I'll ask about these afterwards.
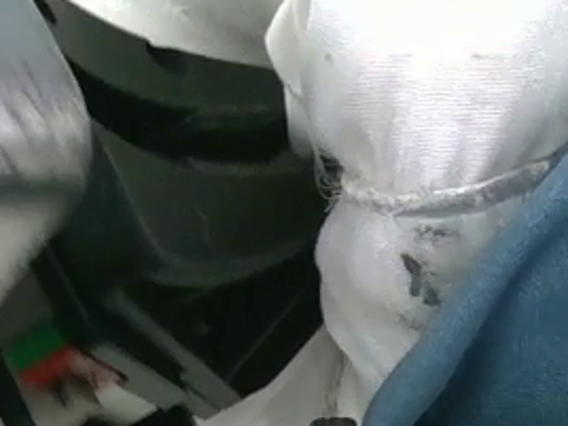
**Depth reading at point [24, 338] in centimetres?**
12.2 centimeters

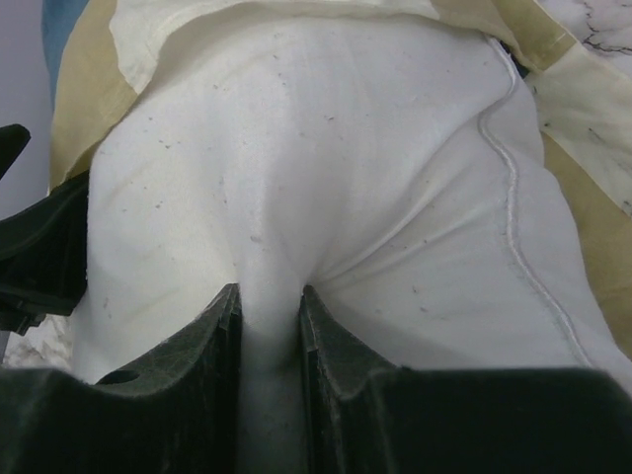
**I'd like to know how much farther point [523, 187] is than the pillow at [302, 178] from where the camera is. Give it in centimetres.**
2.3 centimeters

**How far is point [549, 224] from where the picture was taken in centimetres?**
15.4 centimeters

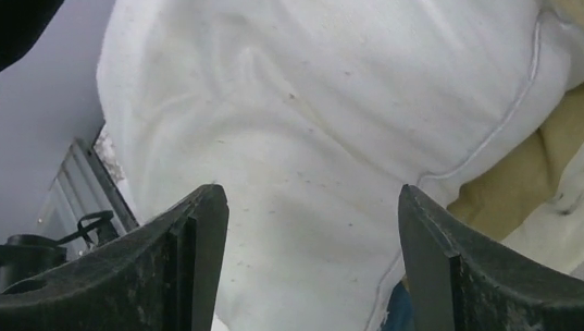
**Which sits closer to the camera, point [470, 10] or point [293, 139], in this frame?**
point [470, 10]

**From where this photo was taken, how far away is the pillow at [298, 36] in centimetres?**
17.6 centimeters

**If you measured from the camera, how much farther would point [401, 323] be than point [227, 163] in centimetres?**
10.0 centimeters

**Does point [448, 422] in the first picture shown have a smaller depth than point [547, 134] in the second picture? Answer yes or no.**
yes

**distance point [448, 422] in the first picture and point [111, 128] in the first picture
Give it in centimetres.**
6.5 centimeters

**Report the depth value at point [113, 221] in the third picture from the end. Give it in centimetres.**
11.9 centimeters

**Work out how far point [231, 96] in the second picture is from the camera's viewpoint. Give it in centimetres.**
14.9 centimeters

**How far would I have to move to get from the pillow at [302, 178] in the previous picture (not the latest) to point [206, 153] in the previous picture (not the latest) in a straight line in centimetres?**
4.0 centimeters

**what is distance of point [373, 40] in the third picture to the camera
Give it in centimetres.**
17.0 centimeters

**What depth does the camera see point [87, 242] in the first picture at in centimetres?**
12.1 centimeters

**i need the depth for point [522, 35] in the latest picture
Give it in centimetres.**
17.5 centimeters

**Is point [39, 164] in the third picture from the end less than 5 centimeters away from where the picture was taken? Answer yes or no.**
no

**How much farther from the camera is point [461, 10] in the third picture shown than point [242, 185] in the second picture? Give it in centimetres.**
3.1 centimeters

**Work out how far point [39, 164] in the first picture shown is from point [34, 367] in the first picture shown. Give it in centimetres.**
6.2 centimeters

